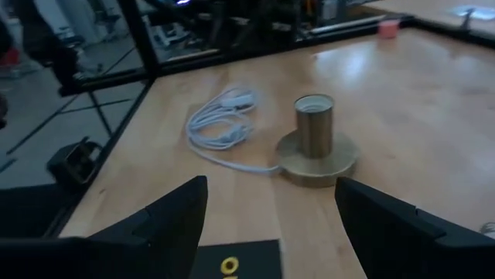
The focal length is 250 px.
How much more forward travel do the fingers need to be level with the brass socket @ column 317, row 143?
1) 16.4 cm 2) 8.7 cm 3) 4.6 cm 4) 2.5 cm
1
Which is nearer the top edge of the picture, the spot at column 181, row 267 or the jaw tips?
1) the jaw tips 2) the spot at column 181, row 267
1
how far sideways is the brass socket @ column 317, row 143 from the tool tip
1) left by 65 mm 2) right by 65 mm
2
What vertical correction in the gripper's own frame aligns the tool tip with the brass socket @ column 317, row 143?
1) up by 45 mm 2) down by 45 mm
2
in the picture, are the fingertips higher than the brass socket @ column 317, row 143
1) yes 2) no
2
